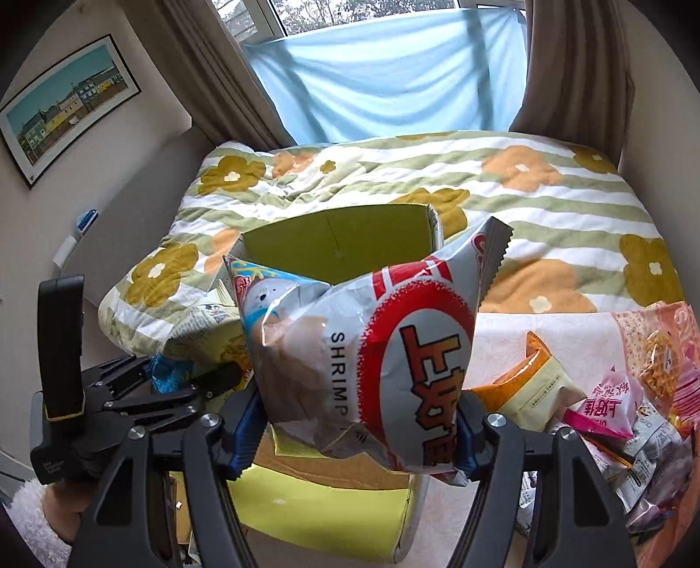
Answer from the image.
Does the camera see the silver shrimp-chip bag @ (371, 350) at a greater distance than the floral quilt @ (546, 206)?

No.

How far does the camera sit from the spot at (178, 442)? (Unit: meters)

About 0.065 m.

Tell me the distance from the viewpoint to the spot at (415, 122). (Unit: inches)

About 43.7 in.

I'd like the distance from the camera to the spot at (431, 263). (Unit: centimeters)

About 7.8 cm.

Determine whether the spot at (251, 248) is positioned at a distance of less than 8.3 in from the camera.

No.

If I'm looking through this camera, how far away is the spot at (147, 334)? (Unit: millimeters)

About 668 mm.

